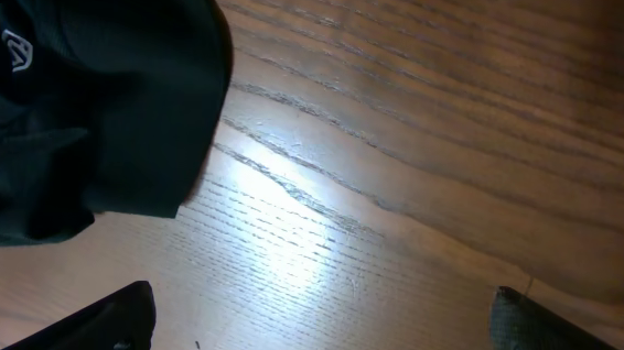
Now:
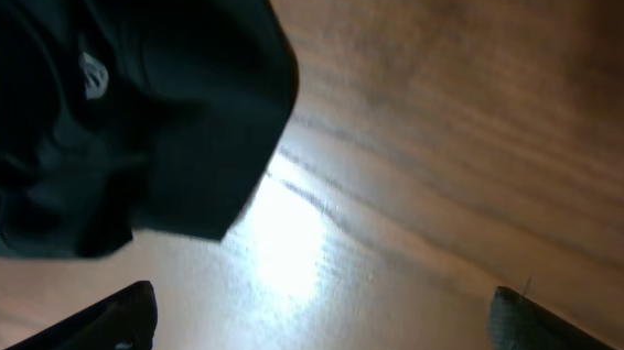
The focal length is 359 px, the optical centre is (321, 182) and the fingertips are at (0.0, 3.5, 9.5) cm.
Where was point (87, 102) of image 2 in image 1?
[13, 76]
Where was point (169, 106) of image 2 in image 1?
[104, 79]
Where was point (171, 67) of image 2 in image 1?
[96, 38]
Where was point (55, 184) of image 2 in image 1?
out of view
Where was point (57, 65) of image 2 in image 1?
out of view
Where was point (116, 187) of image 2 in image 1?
[61, 166]
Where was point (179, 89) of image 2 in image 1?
[109, 60]
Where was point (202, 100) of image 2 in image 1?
[137, 72]
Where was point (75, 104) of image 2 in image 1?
out of view
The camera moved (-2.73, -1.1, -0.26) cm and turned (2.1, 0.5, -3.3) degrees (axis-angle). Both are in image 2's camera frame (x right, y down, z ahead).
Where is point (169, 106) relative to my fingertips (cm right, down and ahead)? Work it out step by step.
Match in image 1: (104, 79)
Lens distortion: small
Without the rotation = (104, 79) rotated by (-2.1, -0.5, 3.3) degrees = (108, 80)
Parallax in x = 108 − 169 = -61 px
Pixels from centre = 108 − 321 = -213 px
Depth = (focal length × move right − pixels from centre × move ahead) ÷ parallax = (359 × (-2.73) − (-213) × (-0.26)) ÷ (-61) = (-980.07 − 55.38) ÷ (-61) = -1035.45 ÷ (-61) = 17.0 cm
Right of the camera = (x − centre x) × depth ÷ focal length = (169 − 321) × 17.0 ÷ 359 = -7.2 cm
Down from the camera = (y − centre y) × depth ÷ focal length = (106 − 182) × 17.0 ÷ 359 = -3.6 cm
Offset = (right, down, depth) − fingertips = (-7.2, -3.6, 17.0) − (0.0, 3.5, 9.5) = (-7.2, -7.1, 7.5) cm
Between the fingers? no
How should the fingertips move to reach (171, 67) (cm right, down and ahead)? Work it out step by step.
Match in image 1: (96, 38)
Lens distortion: small
Without the rotation = (96, 38) rotated by (-2.1, -0.5, 3.3) degrees = (103, 40)
Parallax in x = 103 − 171 = -68 px
Pixels from centre = 103 − 321 = -218 px
Depth = (focal length × move right − pixels from centre × move ahead) ÷ parallax = (359 × (-2.73) − (-218) × (-0.26)) ÷ (-68) = (-980.07 − 56.68) ÷ (-68) = -1036.75 ÷ (-68) = 15.2 cm
Right of the camera = (x − centre x) × depth ÷ focal length = (171 − 321) × 15.2 ÷ 359 = -6.4 cm
Down from the camera = (y − centre y) × depth ÷ focal length = (67 − 182) × 15.2 ÷ 359 = -4.9 cm
Offset = (right, down, depth) − fingertips = (-6.4, -4.9, 15.2) − (0.0, 3.5, 9.5) = (-6.4, -8.4, 5.7) cm
Between the fingers? no
